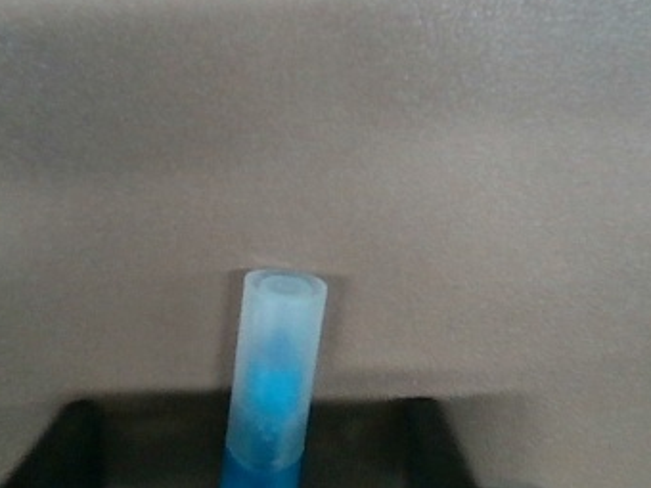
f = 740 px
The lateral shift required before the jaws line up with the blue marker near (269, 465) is 5 mm right.
